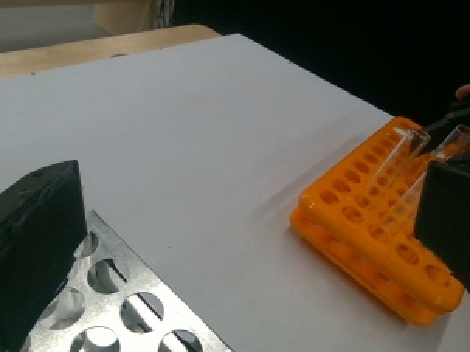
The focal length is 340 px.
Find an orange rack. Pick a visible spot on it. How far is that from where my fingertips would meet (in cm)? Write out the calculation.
Where the fingertips would meet: pixel (244, 185), depth ≈ 11.2 cm
Orange rack: pixel (354, 213), depth ≈ 26.4 cm
Ahead = object depth - fingertip depth = 26.4 - 11.2 = 15.2 cm
Right of the fingertips ≈ 10.1 cm
Down from the fingertips ≈ 3.1 cm
Distance = sqrt(ahead^2 + right^2 + down^2) = sqrt(15.2^2 + 10.1^2 + 3.1^2) = 18.5 cm
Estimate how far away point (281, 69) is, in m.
0.570
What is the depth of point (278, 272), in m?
0.261
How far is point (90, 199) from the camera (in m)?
0.276
